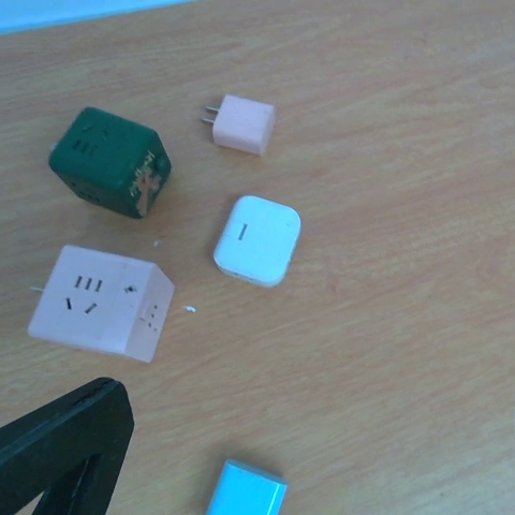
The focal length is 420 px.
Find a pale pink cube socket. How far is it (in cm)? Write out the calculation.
Location: (243, 123)
Endpoints: (216, 117), (271, 131)
Apparent size = sqrt((271 - 216)**2 + (131 - 117)**2) = 57 px
True size ~ 4.6 cm
Distance from the camera = focal length * true size / apparent size = 420 * 4.6 / 57 = 33.9 cm
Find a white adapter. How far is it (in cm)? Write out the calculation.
Location: (104, 303)
Endpoints: (44, 288), (165, 316)
Apparent size = sqrt((165 - 44)**2 + (316 - 288)**2) = 124 px
True size ~ 7.8 cm
Distance from the camera = focal length * true size / apparent size = 420 * 7.8 / 124 = 26.4 cm
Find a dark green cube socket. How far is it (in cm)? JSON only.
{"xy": [108, 158], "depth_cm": 29.0}
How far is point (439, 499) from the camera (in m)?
0.288
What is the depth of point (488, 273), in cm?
34.9
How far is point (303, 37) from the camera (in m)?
0.418
